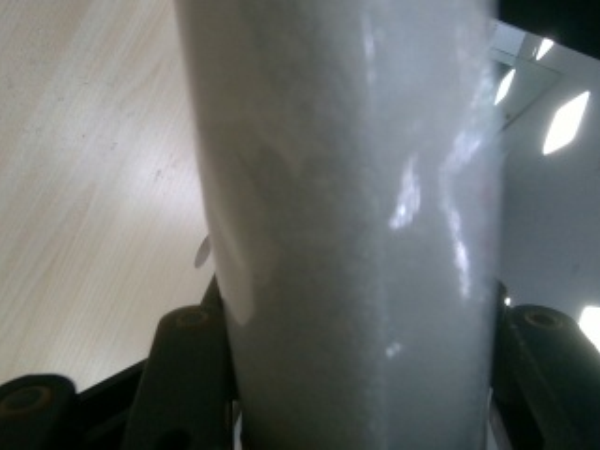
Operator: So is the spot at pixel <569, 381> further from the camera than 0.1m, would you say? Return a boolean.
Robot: false
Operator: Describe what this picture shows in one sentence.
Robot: A blurry, greyish-white object with a shiny, plastic-like surface fills the middle of the view between dark gripper parts, with a light wood-grain surface on the left and bright lights on the right.
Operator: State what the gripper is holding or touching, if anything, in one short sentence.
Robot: It appears to be holding a greyish-white object with a shiny, plastic-like surface.
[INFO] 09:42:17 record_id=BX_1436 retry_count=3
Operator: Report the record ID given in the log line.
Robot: The record ID is BX_1436.
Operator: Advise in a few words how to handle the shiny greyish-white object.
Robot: Grip gently but firmly; it may slip.
